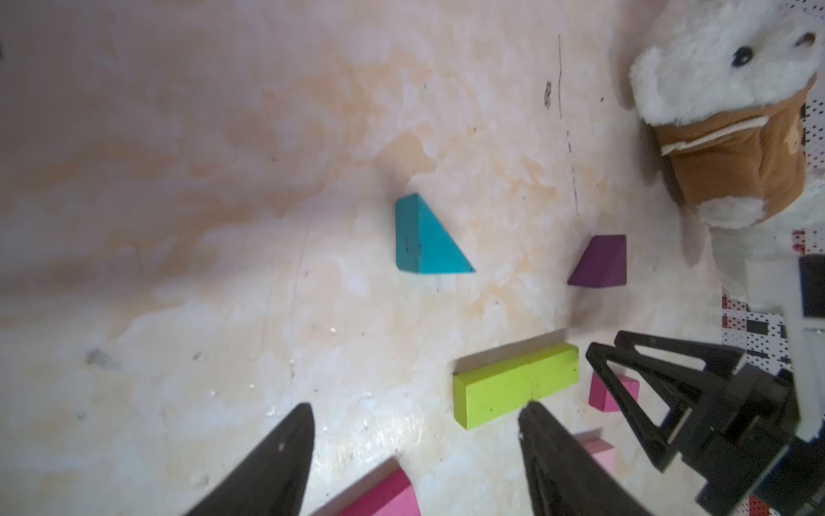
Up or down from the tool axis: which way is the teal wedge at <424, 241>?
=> Up
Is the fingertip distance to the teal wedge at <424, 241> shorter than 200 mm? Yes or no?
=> Yes
